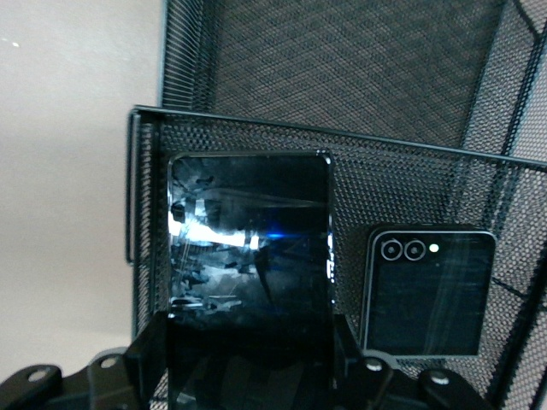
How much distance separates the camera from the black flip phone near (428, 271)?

18.7cm

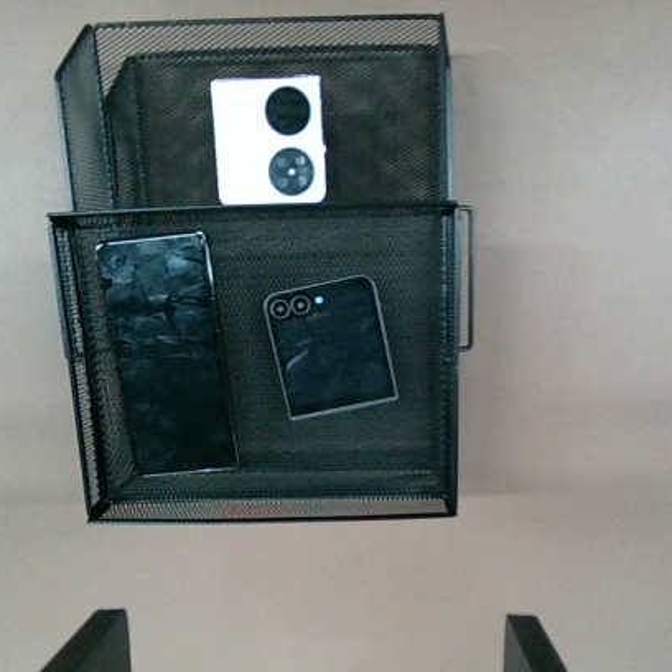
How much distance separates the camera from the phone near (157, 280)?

42.3cm

